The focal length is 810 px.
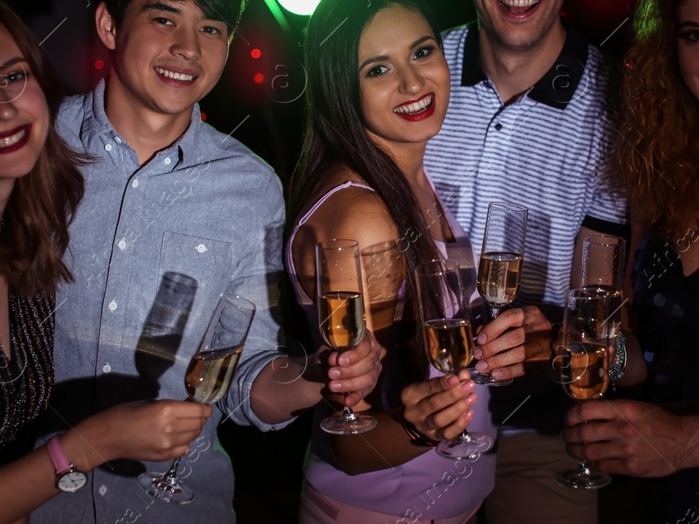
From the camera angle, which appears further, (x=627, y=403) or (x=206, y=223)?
(x=206, y=223)

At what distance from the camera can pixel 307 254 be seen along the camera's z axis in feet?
7.01

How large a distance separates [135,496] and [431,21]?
1.58 meters

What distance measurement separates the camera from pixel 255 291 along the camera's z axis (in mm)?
2388

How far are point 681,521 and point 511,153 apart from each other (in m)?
1.30

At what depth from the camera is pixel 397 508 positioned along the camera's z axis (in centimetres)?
210

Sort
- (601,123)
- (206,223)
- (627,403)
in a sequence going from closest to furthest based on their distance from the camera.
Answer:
(627,403) → (206,223) → (601,123)

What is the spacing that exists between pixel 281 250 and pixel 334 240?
1.64ft

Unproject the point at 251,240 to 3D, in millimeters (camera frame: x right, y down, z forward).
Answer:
(-278, -62, 2365)

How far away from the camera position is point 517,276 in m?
2.15

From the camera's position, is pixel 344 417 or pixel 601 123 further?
pixel 601 123

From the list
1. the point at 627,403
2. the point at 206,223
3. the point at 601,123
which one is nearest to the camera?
the point at 627,403

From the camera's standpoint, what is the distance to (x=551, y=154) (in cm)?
276

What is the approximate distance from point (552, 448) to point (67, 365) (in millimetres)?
1550

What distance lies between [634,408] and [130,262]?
1.34 m

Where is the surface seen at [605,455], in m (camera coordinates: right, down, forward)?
(0.64, 0.48, 2.01)

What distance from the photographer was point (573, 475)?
85.9 inches

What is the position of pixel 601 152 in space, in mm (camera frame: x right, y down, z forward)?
(875, -380, 2753)

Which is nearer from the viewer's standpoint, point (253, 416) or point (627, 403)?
point (627, 403)

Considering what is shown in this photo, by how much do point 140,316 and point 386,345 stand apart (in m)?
0.65

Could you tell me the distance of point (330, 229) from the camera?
2.08 metres

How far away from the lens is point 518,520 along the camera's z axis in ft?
8.97

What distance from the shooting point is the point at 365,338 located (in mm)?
2049
